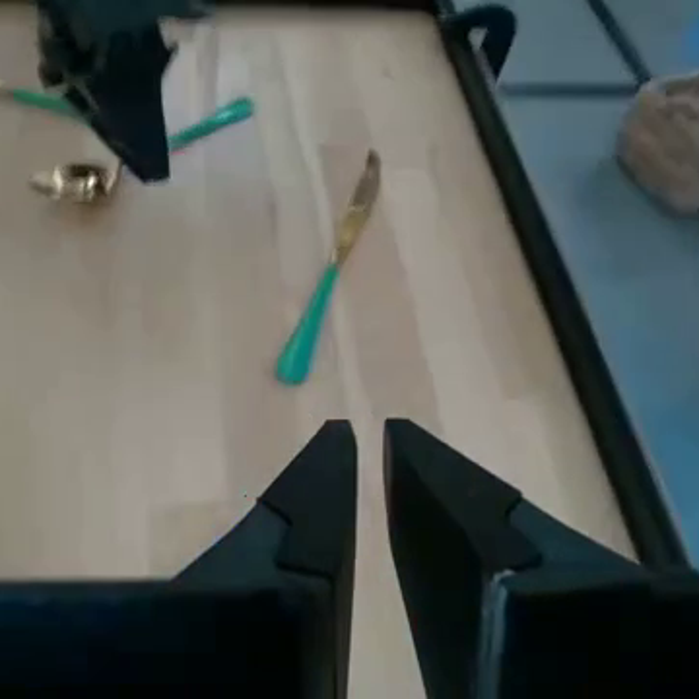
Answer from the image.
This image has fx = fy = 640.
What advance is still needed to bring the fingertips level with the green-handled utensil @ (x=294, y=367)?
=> 11.5 in
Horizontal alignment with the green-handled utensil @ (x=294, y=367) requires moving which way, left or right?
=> left
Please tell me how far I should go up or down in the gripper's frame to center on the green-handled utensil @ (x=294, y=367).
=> down by 4.0 in
